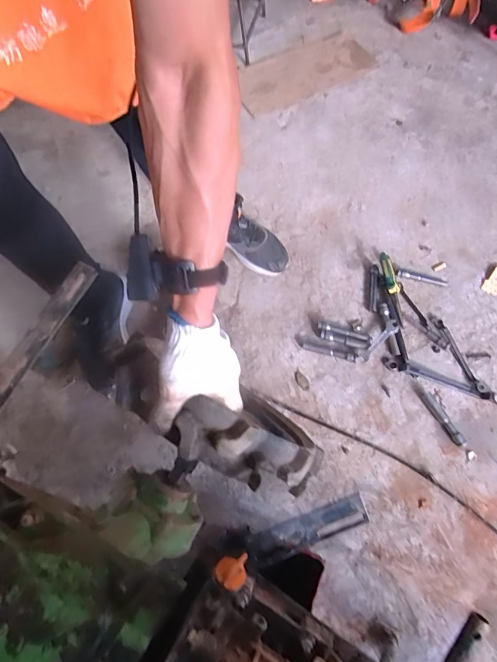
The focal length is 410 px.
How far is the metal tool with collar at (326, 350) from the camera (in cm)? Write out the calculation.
Edges: (295, 338), (358, 356)
Physical size across the line of sight ≈ 14.9 cm
Apparent size = √((358 - 295)² + (356 - 338)²) = 66 px
Depth = focal length × physical size / apparent size = 410 × 14.9 / 66 = 92.6 cm
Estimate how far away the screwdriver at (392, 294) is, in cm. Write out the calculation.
Edges: (382, 252), (402, 327)
Physical size across the line of sight ≈ 18.6 cm
Apparent size = √((402 - 382)² + (327 - 252)²) = 78 px
Depth = focal length × physical size / apparent size = 410 × 18.6 / 78 = 97.8 cm
